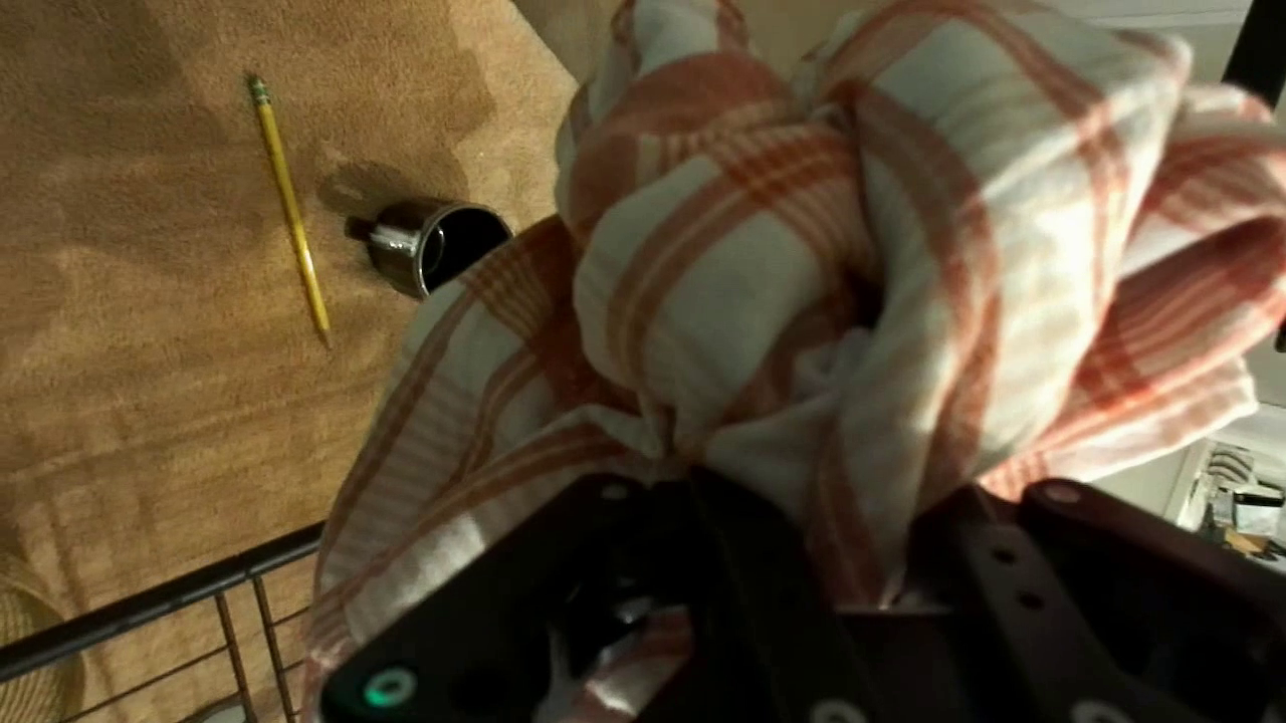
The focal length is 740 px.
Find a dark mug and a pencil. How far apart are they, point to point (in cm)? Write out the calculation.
Dark mug: pixel (426, 237), depth ≈ 44.7 cm
Pencil: pixel (256, 81), depth ≈ 42.5 cm
Difference in the image plane ≈ 12.6 cm
Depth difference = 44.7 − 42.5 = 2.2 cm
Distance = √(difference in the image plane² + depth difference²) = √(12.6² + 2.2²) = 12.8 cm
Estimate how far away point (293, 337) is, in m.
0.487
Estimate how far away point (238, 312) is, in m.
0.458
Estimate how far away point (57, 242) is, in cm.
38.6
